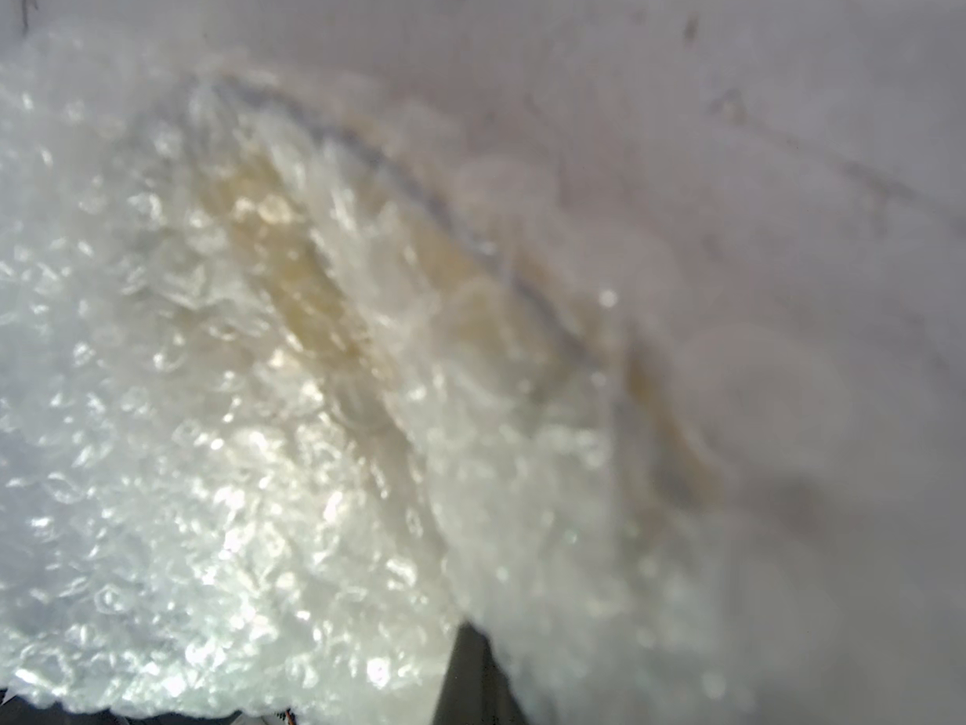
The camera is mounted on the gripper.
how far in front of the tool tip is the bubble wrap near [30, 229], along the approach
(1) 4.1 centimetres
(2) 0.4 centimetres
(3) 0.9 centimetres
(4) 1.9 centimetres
4
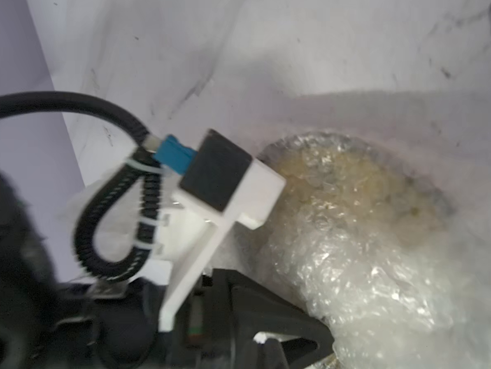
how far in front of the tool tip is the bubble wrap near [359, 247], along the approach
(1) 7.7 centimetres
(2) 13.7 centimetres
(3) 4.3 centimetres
1
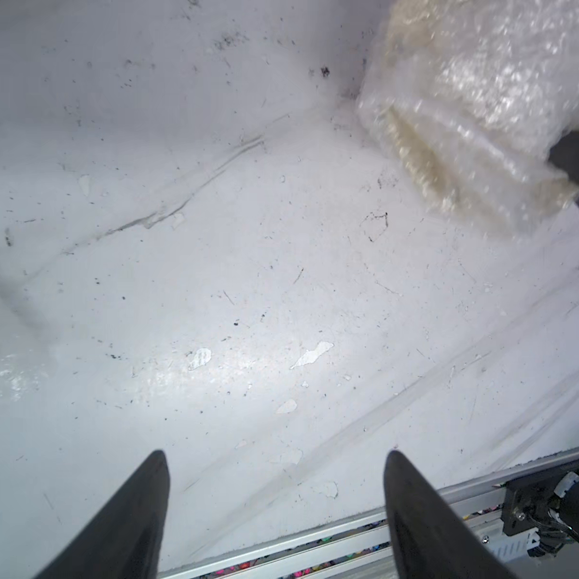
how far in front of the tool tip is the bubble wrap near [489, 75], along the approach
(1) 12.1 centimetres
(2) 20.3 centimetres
1
